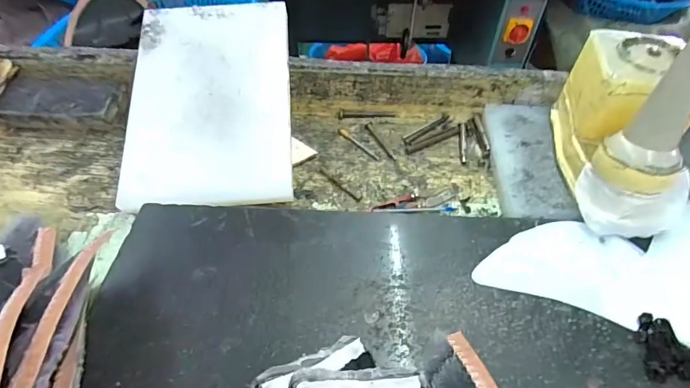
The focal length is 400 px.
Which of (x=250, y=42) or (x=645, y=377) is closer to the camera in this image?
(x=645, y=377)

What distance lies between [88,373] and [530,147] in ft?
1.728

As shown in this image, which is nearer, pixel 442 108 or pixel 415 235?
pixel 415 235

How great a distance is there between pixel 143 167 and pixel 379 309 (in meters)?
0.316

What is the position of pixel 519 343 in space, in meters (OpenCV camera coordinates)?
(0.150, 0.129, 0.343)

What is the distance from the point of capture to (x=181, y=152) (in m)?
0.479

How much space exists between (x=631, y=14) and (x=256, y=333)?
1.520 metres

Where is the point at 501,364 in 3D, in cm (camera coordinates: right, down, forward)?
(13.1, 14.2, 33.2)

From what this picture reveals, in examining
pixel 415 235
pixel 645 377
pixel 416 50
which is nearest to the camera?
pixel 645 377

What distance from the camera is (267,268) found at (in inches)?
15.50

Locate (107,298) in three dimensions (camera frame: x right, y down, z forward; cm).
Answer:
(-22.1, 9.7, 37.0)

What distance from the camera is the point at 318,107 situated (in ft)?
1.983

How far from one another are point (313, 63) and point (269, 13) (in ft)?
0.299

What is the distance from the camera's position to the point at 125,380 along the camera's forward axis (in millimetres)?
321

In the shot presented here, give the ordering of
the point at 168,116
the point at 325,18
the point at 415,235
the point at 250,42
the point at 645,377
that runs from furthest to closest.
the point at 325,18, the point at 250,42, the point at 168,116, the point at 415,235, the point at 645,377

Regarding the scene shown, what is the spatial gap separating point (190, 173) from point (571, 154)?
0.450 m

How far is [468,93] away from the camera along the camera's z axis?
1.872ft

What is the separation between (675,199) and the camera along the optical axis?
41.0cm

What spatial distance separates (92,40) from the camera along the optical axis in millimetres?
996

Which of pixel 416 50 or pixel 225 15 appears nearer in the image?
pixel 225 15

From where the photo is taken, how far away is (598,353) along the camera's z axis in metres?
0.337

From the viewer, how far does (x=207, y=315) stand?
363 mm

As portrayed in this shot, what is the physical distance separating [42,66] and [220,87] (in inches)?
11.07
